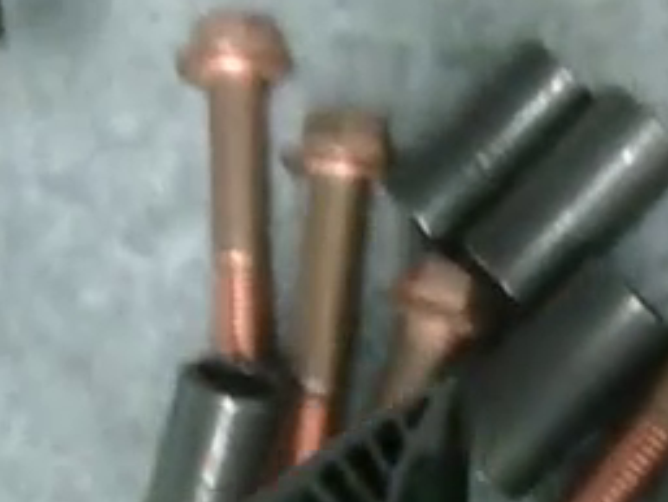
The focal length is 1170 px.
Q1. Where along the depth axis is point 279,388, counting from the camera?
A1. 0.185 metres

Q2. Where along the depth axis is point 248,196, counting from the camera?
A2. 0.205 metres

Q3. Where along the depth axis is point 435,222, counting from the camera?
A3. 0.179 metres

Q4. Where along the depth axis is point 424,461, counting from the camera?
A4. 0.114 metres

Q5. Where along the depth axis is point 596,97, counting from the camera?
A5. 0.174 metres

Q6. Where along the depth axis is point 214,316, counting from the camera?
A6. 0.210 metres

